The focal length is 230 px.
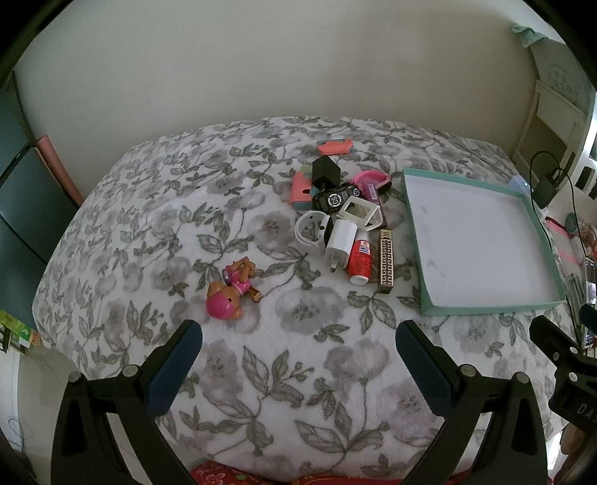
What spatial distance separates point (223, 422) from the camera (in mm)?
189

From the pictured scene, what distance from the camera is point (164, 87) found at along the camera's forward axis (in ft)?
1.60

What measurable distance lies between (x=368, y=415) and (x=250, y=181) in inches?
15.34

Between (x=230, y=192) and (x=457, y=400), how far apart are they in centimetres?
40.3

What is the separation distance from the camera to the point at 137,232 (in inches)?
14.21

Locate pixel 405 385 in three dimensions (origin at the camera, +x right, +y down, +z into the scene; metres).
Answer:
(0.113, 0.135, 0.193)

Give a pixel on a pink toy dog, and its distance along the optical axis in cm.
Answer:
[231, 289], 24.9 cm

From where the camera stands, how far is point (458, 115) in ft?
1.40

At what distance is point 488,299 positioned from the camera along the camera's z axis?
22.2 cm

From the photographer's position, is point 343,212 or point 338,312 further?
point 343,212

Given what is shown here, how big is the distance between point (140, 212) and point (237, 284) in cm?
32.1

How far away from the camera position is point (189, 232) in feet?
1.11

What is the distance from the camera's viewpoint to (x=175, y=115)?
57.5 centimetres

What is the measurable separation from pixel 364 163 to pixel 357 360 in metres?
0.33

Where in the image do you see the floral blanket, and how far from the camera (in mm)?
(157,209), 381 mm

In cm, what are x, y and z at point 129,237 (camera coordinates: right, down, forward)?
(-32.6, -3.8, 35.8)

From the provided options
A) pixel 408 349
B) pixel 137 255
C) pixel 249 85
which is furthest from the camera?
pixel 249 85

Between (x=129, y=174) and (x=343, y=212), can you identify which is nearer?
(x=343, y=212)

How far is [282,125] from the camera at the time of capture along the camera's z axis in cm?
50.2
